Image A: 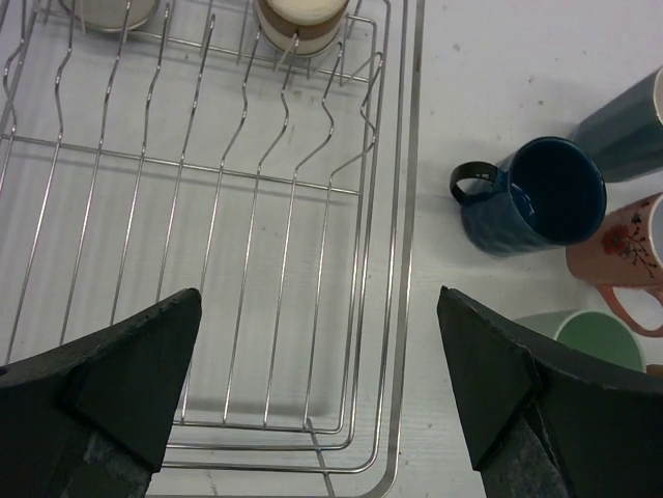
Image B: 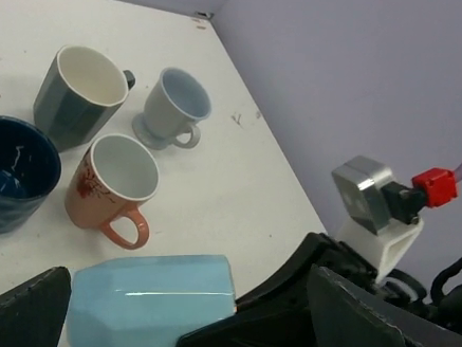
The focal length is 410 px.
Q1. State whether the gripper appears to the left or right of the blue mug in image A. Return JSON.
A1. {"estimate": "left"}

